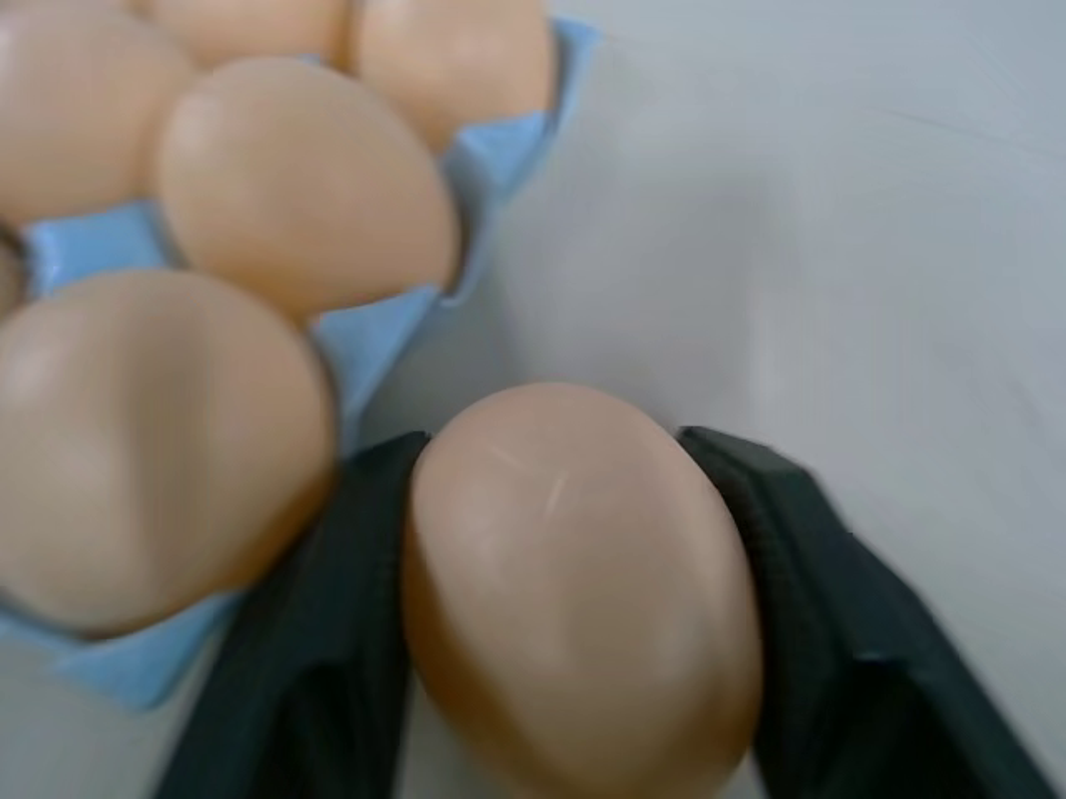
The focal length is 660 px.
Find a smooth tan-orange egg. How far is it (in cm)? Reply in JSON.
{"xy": [302, 195], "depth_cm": 8.3}
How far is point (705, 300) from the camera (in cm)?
12.4
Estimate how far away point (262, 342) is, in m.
0.072
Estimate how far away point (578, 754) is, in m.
0.060
